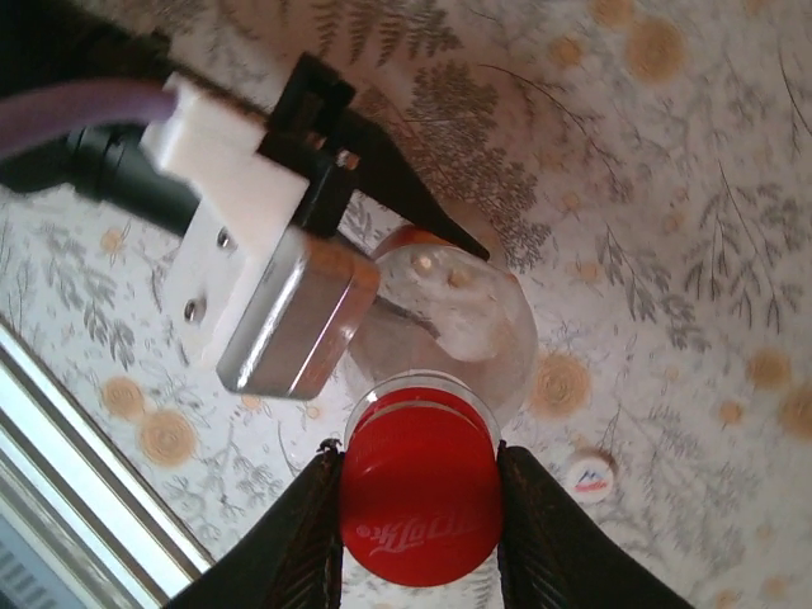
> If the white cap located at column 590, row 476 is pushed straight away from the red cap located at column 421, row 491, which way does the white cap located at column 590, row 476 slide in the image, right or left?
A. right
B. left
A
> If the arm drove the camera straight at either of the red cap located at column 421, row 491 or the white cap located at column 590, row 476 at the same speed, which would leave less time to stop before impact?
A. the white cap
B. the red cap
B
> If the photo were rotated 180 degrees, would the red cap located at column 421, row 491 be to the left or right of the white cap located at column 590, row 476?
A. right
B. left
A
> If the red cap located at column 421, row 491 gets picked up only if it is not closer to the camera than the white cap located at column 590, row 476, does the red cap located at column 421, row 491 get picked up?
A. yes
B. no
B
